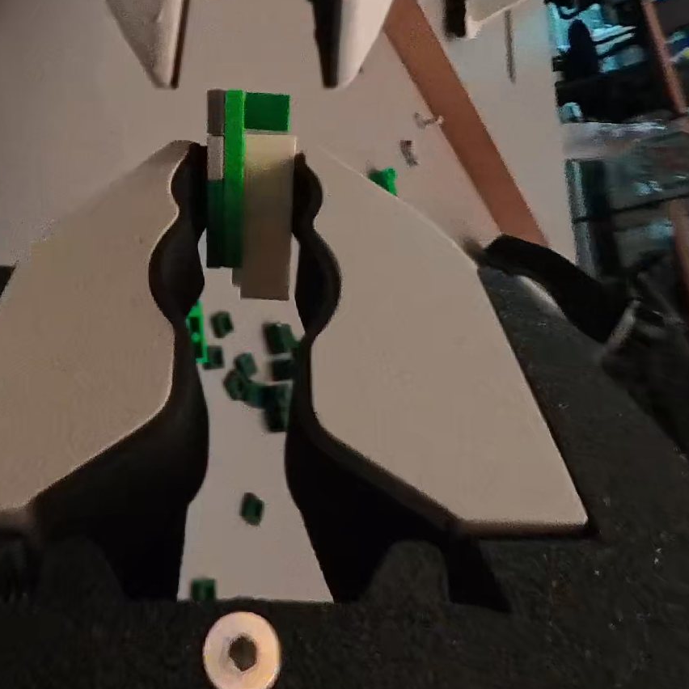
The depth offset of the surface at (589, 103) relative to the surface at (500, 359) is 321.3 cm.
The depth offset of the surface at (672, 265) relative to the surface at (143, 112) is 183.0 cm.
A straight line from the surface at (500, 359) to the surface at (589, 103) would be 364.1 cm long.
The Euclidean distance from the surface at (654, 584) to the surface at (564, 475) measures 1.1 cm.
The surface at (154, 372) sits 7.7 cm from the camera.
The depth at the surface at (564, 475) is 7.5 cm.
The direct distance between the surface at (154, 372) and the surface at (672, 265) works out to 220.2 cm.
The surface at (654, 584) sits 6.9 cm from the camera.
